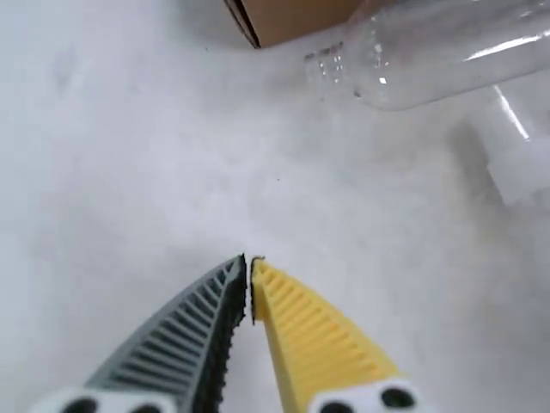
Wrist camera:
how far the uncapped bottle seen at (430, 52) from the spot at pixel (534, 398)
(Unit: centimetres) 14cm.
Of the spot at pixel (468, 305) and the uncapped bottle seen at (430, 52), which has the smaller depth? The spot at pixel (468, 305).
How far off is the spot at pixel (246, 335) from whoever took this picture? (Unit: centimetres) 16cm.
